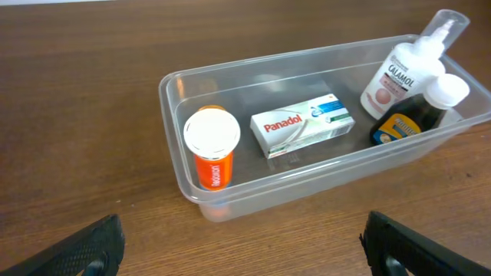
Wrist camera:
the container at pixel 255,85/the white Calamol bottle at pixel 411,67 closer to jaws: the container
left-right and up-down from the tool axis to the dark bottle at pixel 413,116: 18 centimetres to the right and 2 centimetres down
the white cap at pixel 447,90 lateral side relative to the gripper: right
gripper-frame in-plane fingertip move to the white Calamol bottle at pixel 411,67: 19 centimetres to the right and 2 centimetres up
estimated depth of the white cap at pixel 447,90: 23 centimetres
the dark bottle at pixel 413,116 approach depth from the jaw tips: 18 centimetres
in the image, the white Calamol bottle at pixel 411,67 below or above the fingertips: above
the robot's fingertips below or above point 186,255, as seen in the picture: above
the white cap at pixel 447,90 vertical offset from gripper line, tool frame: 1 centimetre up
